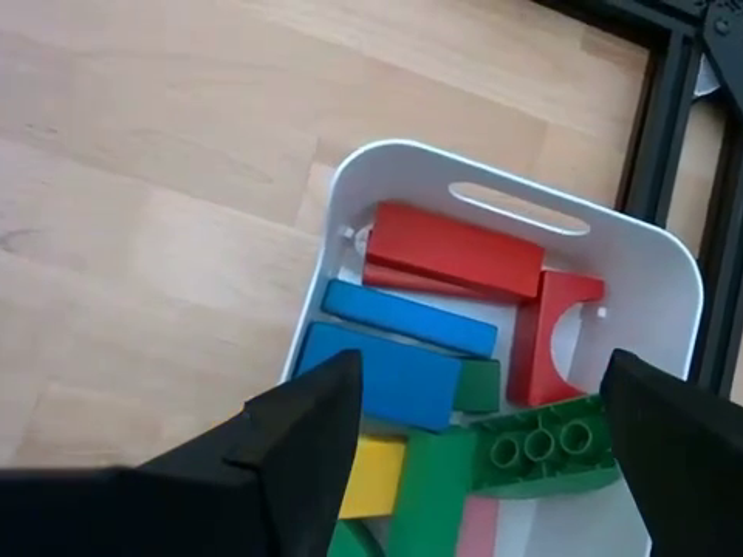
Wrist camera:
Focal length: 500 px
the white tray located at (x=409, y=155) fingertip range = 9.0 centimetres.
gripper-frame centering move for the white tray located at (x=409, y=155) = Left: 2.1 centimetres / up: 3.6 centimetres.
